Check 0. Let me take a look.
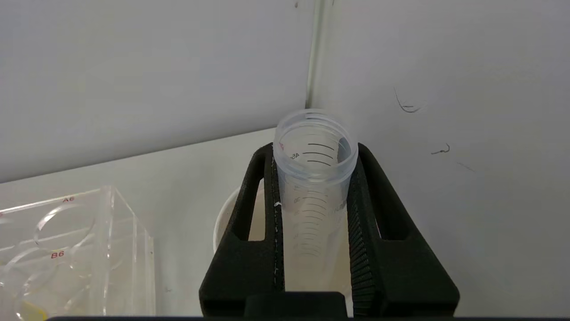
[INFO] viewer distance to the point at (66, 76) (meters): 0.233
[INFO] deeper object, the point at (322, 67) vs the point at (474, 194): point at (322, 67)
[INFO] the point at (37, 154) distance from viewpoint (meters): 0.272
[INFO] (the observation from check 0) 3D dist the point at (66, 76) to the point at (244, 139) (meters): 0.163
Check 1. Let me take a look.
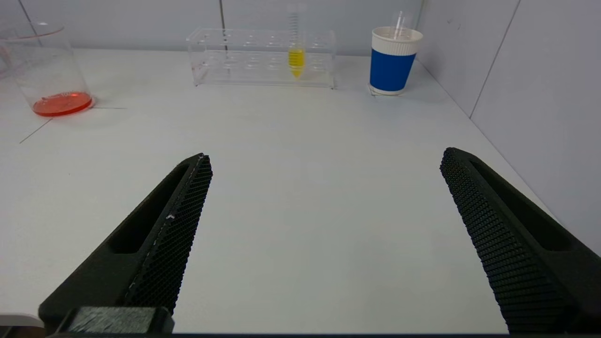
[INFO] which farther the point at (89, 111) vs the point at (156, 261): point at (89, 111)
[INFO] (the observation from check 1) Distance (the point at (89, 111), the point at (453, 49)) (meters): 0.567
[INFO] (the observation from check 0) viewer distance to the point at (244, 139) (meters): 0.316
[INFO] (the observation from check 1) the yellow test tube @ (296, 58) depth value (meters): 0.497
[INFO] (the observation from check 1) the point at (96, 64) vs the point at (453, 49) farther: point at (96, 64)
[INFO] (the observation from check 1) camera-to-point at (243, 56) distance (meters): 0.593
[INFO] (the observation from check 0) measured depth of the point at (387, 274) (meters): 0.071
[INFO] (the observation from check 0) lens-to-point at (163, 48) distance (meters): 0.244
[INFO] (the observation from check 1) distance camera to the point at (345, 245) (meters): 0.261
